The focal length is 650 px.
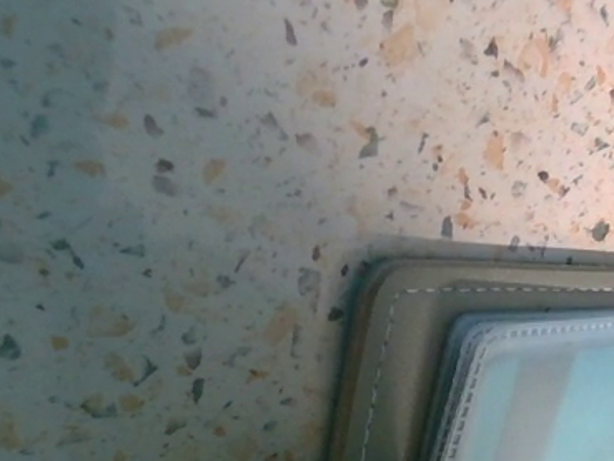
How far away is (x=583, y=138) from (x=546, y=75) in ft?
0.041

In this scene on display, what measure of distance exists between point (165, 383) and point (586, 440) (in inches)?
2.69

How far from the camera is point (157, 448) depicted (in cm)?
7.5

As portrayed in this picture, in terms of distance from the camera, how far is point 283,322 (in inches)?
3.07

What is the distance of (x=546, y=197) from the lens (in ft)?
0.303

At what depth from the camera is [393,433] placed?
0.084m

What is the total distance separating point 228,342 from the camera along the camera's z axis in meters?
0.075

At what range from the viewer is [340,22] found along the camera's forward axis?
0.072m

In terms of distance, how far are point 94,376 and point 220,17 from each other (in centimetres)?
3.9

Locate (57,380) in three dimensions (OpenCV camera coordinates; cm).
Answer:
(-2.6, 1.6, 6.8)

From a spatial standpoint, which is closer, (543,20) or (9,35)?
(9,35)

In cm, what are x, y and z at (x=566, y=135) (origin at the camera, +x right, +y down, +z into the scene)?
(3.7, -1.3, 9.1)

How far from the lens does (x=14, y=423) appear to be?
67 mm

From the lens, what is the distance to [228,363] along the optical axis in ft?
0.250

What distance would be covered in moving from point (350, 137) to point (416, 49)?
0.013 metres

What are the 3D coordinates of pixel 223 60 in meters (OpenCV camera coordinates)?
(-0.008, -0.017, 0.067)

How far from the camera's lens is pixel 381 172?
79 millimetres

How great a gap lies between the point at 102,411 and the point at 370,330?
0.107 feet

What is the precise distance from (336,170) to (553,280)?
39 mm

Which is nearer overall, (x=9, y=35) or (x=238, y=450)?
(x=9, y=35)
